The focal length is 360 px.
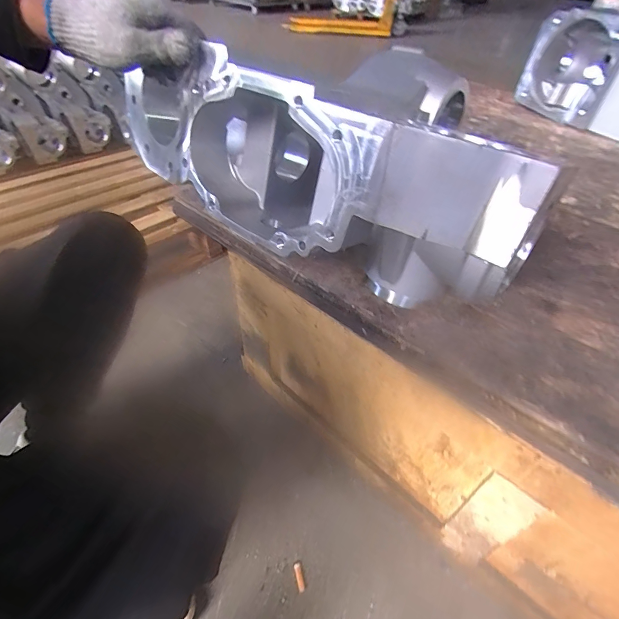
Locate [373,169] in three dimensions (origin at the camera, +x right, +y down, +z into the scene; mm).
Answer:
(45, -98, 254)

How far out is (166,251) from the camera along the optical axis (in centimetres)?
121.2

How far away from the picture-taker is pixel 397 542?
643mm

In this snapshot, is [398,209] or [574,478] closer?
[398,209]

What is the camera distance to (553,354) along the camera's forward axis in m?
0.323

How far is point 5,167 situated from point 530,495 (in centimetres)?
167.5

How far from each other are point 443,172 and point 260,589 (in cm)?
70.4

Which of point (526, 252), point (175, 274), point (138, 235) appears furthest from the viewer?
point (175, 274)

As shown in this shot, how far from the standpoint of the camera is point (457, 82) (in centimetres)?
42.8

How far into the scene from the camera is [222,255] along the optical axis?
1199 millimetres

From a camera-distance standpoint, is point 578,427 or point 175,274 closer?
point 578,427

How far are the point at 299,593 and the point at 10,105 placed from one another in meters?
1.663

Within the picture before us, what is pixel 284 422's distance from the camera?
2.730ft

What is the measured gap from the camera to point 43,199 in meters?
1.229

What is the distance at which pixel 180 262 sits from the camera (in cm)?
120.0

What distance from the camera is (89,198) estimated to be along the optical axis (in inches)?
48.90

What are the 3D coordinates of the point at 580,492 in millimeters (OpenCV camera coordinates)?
(285, 193, 382)

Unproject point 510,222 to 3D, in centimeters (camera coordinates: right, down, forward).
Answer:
(13.1, -5.7, 23.6)

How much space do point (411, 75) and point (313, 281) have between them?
25.7 cm

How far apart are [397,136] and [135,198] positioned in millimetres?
1180

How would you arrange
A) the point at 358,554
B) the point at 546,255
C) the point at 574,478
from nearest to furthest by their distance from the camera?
the point at 574,478, the point at 546,255, the point at 358,554

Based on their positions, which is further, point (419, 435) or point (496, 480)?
point (419, 435)

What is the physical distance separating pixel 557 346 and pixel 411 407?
0.227 m
